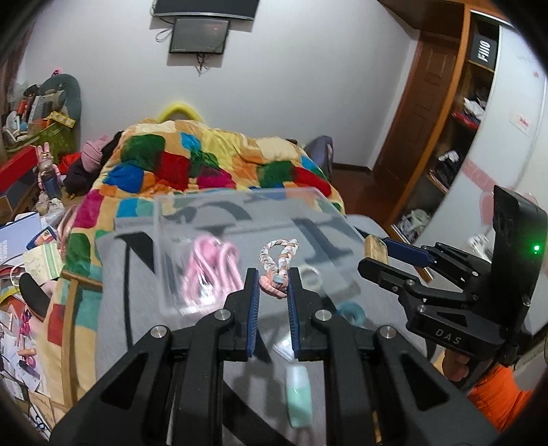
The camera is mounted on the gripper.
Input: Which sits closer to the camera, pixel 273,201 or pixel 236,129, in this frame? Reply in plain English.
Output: Between pixel 273,201 and pixel 236,129, the lens is nearest to pixel 273,201.
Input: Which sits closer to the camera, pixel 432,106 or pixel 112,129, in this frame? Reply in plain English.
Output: Between pixel 432,106 and pixel 112,129, the lens is nearest to pixel 112,129.
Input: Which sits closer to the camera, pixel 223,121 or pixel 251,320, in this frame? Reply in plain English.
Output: Between pixel 223,121 and pixel 251,320, the lens is nearest to pixel 251,320.
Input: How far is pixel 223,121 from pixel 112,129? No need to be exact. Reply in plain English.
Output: The direct distance between pixel 223,121 and pixel 112,129 works out to 93 centimetres.
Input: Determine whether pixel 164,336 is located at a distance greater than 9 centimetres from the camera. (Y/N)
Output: N.
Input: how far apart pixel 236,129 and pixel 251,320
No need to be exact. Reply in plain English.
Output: The distance separating pixel 236,129 and pixel 251,320 is roughly 177 centimetres.
